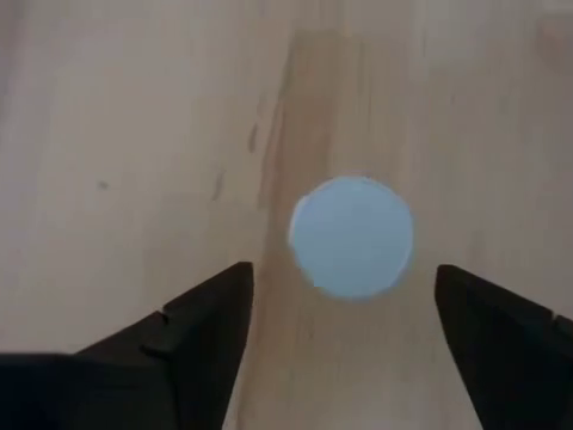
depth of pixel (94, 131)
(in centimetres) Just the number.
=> 15.3
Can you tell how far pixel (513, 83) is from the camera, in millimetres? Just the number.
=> 138
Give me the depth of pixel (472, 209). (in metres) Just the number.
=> 0.135
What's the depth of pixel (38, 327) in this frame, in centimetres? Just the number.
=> 14.7
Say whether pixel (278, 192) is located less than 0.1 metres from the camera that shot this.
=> no
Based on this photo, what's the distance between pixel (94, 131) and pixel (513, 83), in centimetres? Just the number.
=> 16.0
